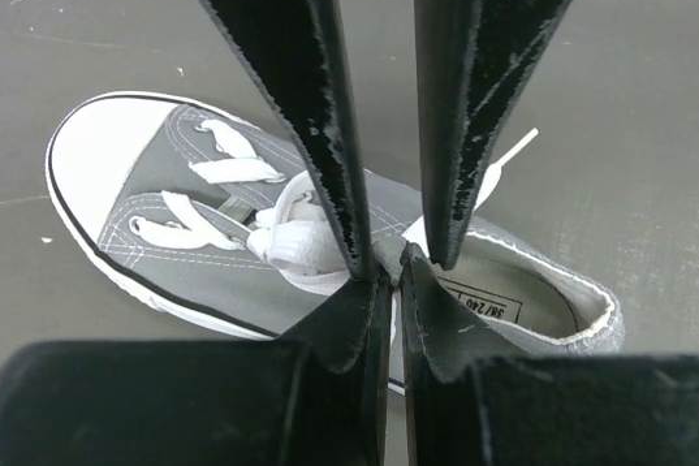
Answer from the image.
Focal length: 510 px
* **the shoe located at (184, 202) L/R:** Left.
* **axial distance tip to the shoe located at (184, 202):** 4.3 cm.
